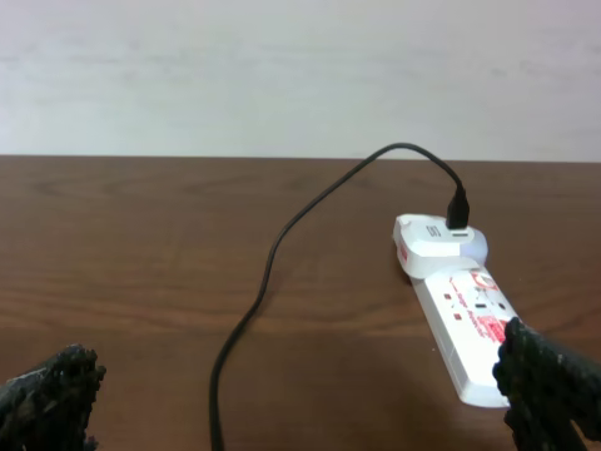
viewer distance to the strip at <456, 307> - 0.320 m
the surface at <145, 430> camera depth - 0.251 m
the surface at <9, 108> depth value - 0.569 m
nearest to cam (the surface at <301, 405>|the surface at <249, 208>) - the surface at <301, 405>
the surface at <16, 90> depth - 0.555 m
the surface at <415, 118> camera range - 0.597 m
